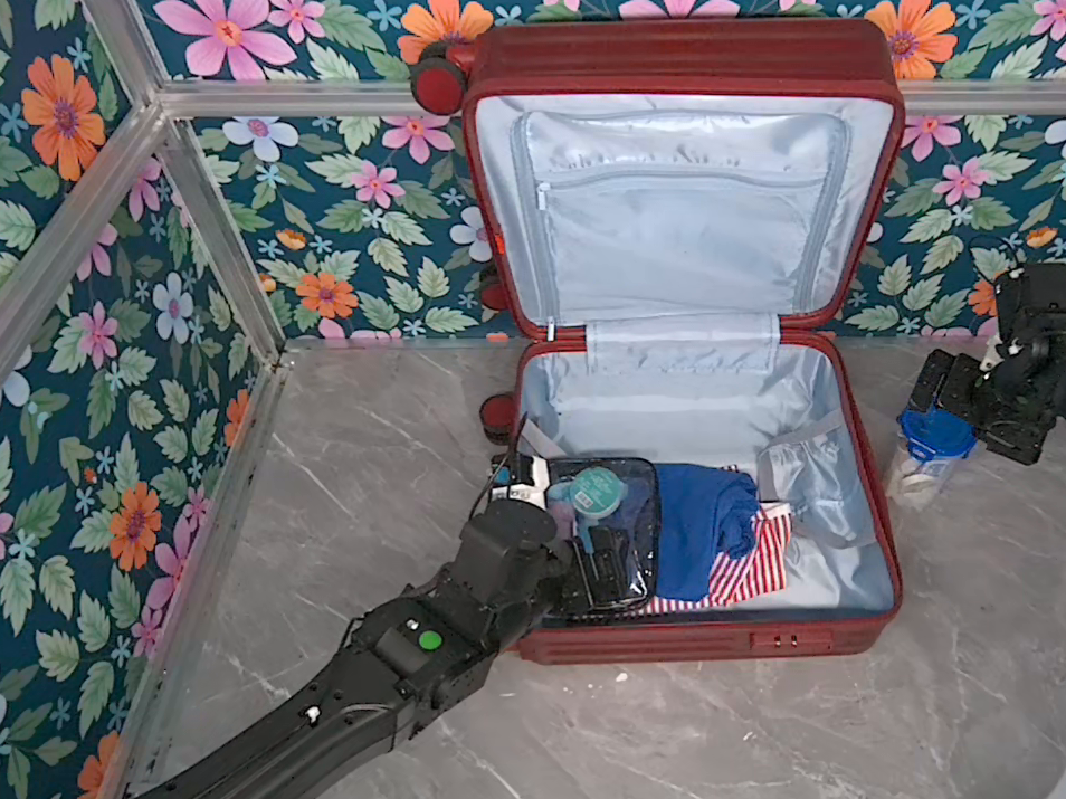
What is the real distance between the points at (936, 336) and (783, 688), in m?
0.636
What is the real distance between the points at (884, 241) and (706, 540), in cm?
50.7
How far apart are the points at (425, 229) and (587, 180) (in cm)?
34.1
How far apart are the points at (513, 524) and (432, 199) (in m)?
0.613
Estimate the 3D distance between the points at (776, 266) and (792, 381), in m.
0.185
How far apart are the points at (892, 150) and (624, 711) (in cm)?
63.6
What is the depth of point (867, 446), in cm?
100.2
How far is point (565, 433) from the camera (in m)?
1.108
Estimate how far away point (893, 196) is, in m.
1.074
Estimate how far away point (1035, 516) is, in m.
1.037
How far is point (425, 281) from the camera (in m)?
1.171
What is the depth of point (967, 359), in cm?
83.7
